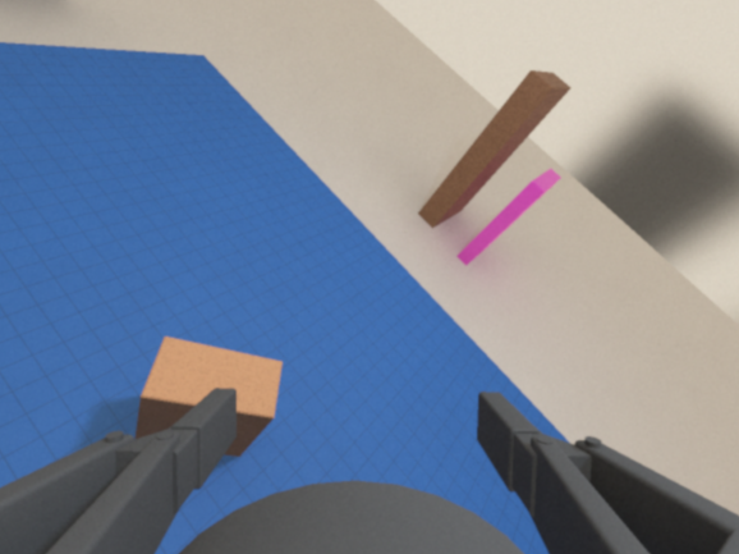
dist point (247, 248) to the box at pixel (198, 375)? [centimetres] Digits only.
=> 21.2
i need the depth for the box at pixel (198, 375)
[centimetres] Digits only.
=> 21.9
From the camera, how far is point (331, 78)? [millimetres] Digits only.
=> 2605
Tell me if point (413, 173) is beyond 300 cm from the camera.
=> No.
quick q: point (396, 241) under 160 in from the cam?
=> Yes.
